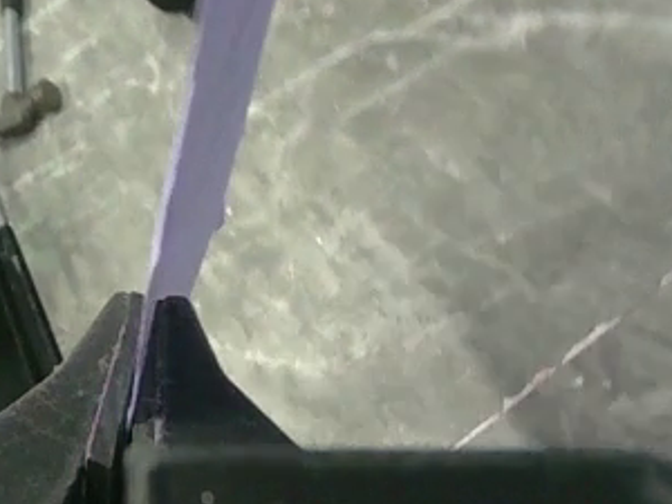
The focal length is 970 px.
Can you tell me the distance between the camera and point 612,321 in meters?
0.341

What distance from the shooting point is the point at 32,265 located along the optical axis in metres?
0.509

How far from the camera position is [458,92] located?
39.5cm

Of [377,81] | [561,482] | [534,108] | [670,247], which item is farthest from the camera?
[377,81]

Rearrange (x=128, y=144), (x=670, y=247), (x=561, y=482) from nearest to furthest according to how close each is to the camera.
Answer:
(x=561, y=482)
(x=670, y=247)
(x=128, y=144)

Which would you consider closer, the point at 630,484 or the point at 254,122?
the point at 630,484

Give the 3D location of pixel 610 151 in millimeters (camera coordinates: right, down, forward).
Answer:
(94, -36, 356)

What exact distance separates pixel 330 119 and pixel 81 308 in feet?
0.529

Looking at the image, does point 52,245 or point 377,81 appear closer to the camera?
point 377,81

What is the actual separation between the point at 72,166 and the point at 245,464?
50.0 cm

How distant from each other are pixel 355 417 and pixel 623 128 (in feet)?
0.472

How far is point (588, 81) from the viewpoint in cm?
36.7

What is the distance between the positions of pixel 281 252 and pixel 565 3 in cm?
15.1

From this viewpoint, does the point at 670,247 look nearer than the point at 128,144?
Yes

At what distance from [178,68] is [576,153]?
0.215m

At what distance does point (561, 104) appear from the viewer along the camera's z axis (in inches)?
14.57

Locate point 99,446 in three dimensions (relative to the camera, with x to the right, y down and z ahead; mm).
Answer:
(-21, 17, 85)

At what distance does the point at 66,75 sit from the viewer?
53.6 cm

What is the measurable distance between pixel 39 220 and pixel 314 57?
0.606ft

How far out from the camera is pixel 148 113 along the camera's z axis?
49.0cm

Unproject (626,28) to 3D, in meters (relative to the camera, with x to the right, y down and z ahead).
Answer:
(0.103, -0.081, 0.364)

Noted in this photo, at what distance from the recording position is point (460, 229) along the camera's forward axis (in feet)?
1.242

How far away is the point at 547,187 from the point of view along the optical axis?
36.5 centimetres
